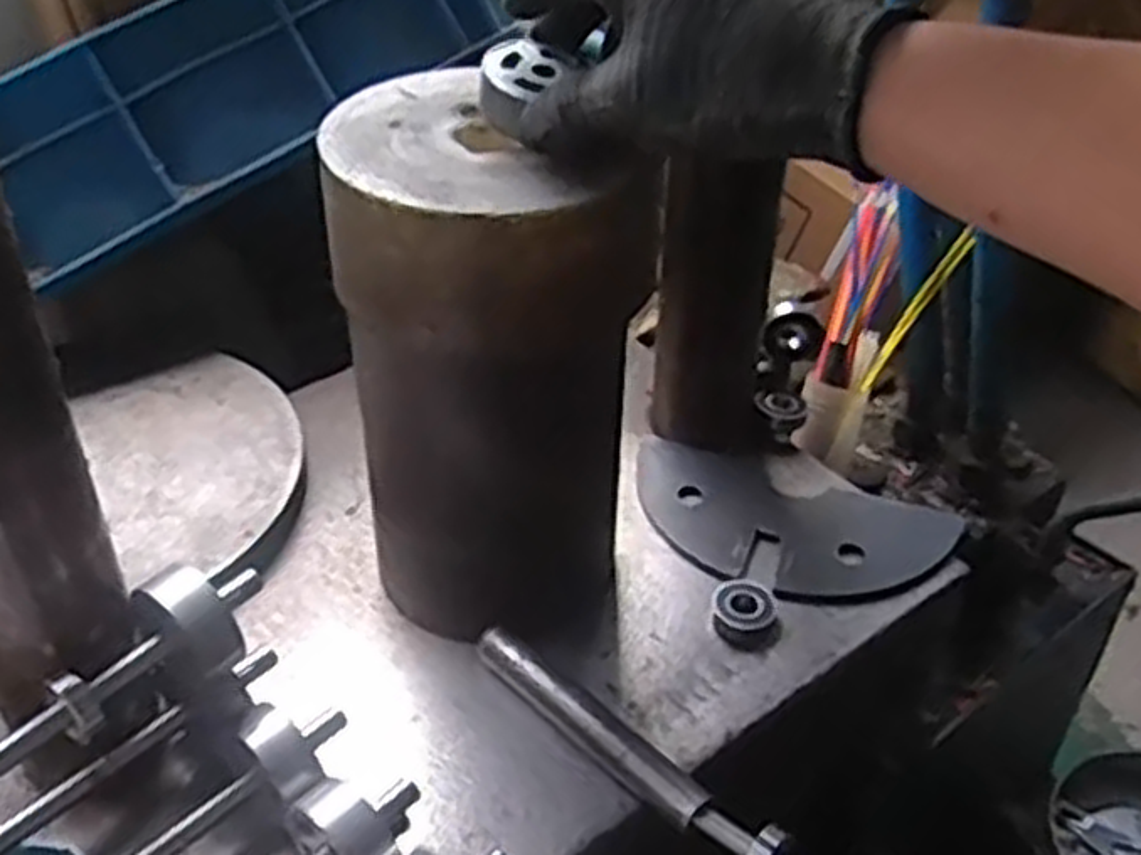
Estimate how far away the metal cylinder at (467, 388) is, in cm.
56.9
